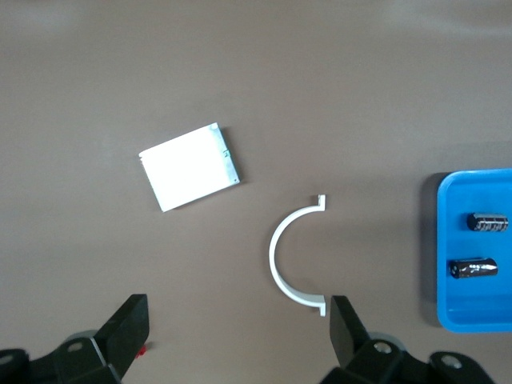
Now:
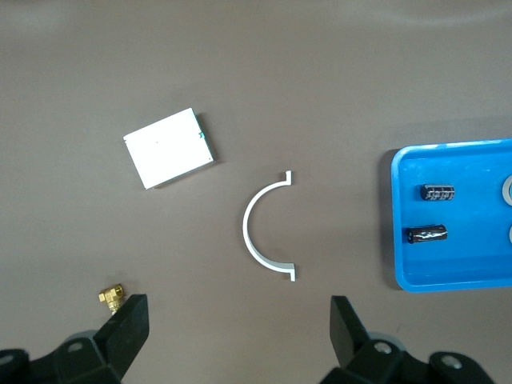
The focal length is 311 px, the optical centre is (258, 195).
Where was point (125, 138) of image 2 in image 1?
[140, 154]
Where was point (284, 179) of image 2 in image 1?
[316, 203]
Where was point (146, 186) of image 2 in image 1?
[163, 209]
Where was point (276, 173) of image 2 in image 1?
[307, 196]
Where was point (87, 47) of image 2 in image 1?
[101, 51]
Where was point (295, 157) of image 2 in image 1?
[329, 179]
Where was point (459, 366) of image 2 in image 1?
on the gripper
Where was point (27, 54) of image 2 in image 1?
[34, 58]
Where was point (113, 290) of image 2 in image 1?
hidden
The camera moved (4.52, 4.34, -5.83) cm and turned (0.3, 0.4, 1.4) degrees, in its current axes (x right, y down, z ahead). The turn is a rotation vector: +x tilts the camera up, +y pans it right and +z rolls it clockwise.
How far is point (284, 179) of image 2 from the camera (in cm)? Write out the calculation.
Same point in image 1: (316, 203)
Lens distortion: small
Without the rotation = (316, 203) rotated by (-0.3, -0.4, -1.4) degrees = (314, 203)
Disparity in x = 314 - 284 = 30 px
Pixels from centre = 314 - 258 = 56 px
Depth = (focal length × move right - pixels from centre × move ahead) / disparity = (311 × 4.52 - 56 × (-5.83)) / 30 = (1405.72 - (-326.48)) / 30 = 1732.2 / 30 = 57.7 cm
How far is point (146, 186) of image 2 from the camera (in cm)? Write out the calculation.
Same point in image 1: (163, 209)
Lens distortion: small
Without the rotation = (163, 209) rotated by (-0.3, -0.4, -1.4) degrees = (161, 213)
Disparity in y = 213 - 186 = 27 px
Pixels from centre = 213 - 195 = 18 px
Depth = (focal length × move down - pixels from centre × move ahead) / disparity = (311 × 4.34 - 18 × (-5.83)) / 27 = (1349.74 - (-104.94)) / 27 = 1454.68 / 27 = 53.9 cm
